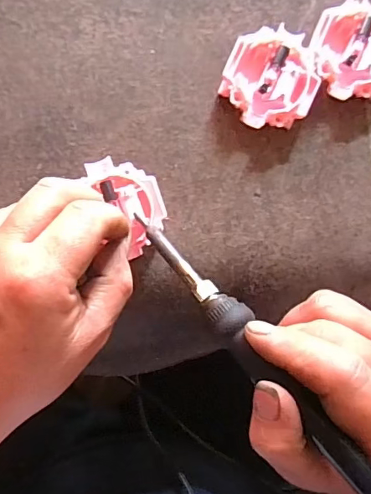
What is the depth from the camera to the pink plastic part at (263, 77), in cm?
27.9
